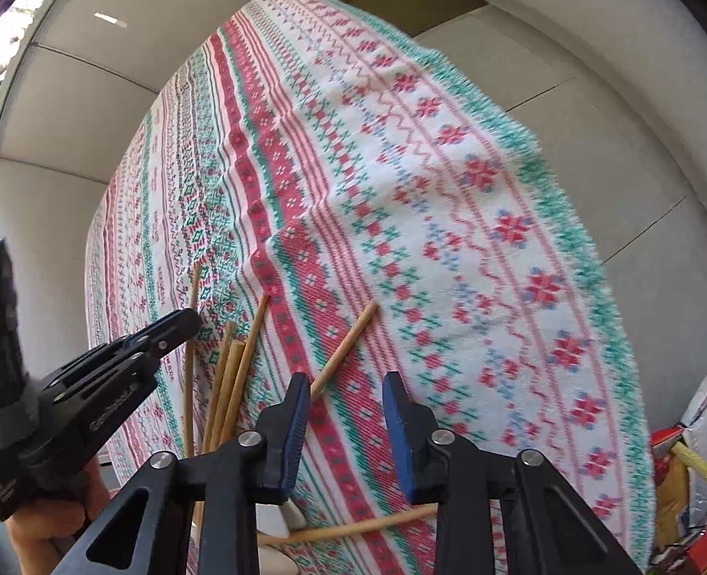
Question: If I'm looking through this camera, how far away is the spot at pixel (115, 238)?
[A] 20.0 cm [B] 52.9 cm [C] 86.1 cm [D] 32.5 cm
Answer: [D]

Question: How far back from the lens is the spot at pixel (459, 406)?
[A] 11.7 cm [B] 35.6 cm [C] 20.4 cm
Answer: [A]

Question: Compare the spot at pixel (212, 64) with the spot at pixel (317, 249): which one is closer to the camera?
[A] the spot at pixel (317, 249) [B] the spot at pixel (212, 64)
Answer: [A]

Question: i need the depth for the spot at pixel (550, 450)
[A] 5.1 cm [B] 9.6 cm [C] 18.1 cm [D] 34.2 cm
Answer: [B]

